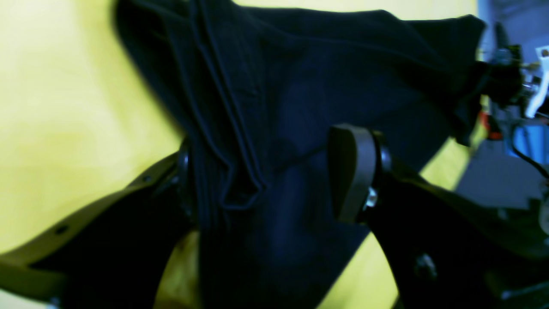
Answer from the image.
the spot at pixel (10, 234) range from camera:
9.1 centimeters
